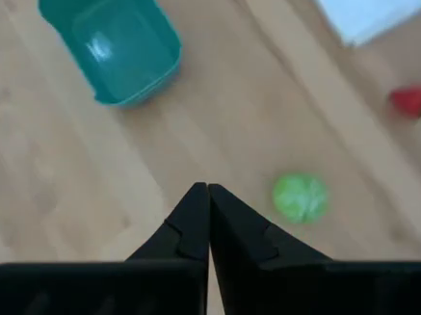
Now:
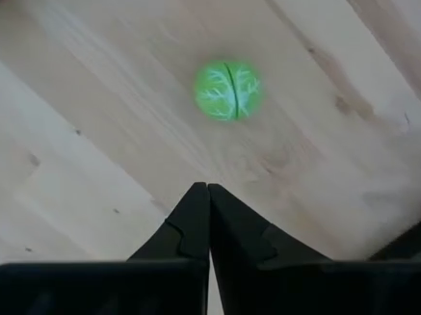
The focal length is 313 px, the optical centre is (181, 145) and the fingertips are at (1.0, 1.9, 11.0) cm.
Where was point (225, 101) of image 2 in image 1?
[298, 204]
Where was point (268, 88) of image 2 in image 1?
[331, 204]
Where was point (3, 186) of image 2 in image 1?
[93, 236]
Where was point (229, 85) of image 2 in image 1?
[304, 191]
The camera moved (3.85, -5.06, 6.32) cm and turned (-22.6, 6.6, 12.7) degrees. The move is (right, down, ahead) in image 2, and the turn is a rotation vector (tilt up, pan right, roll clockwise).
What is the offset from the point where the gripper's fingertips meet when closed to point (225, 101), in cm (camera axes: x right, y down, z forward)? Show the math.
In image 1: (298, 204)
Lens distortion: small
With the camera's turn undone = (298, 204) rotated by (22.6, -6.6, -12.7) degrees = (256, 57)
Shift in y = 57 - 101 = -44 px
Pixels from centre = 57 - 145 = -88 px
Depth = (focal length * move down - pixels from centre * move ahead) / shift = (313 * (-5.06) - (-88) * 6.32) / (-44) = (-1583.78 - (-556.16)) / (-44) = -1027.62 / (-44) = 23.4 cm
Right of the camera = (x - centre x) * depth / focal length = (225 - 181) * 23.4 / 313 = 3.3 cm
Down from the camera = (y - centre y) * depth / focal length = (101 - 145) * 23.4 / 313 = -3.3 cm
Offset = (right, down, depth) - fingertips = (3.3, -3.3, 23.4) - (1.0, 1.9, 11.0) = (2.3, -5.2, 12.4) cm
Would the fingertips close on that exact spot? no
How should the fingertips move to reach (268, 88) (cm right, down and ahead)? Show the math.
In image 1: (331, 204)
Lens distortion: small
With the camera's turn undone = (331, 204) rotated by (22.6, -6.6, -12.7) degrees = (287, 50)
Shift in y = 50 - 88 = -38 px
Pixels from centre = 50 - 145 = -95 px
Depth = (focal length * move down - pixels from centre * move ahead) / shift = (313 * (-5.06) - (-95) * 6.32) / (-38) = (-1583.78 - (-600.4)) / (-38) = -983.38 / (-38) = 25.9 cm
Right of the camera = (x - centre x) * depth / focal length = (268 - 181) * 25.9 / 313 = 7.2 cm
Down from the camera = (y - centre y) * depth / focal length = (88 - 145) * 25.9 / 313 = -4.7 cm
Offset = (right, down, depth) - fingertips = (7.2, -4.7, 25.9) - (1.0, 1.9, 11.0) = (6.2, -6.6, 14.9) cm
Would the fingertips close on that exact spot? no
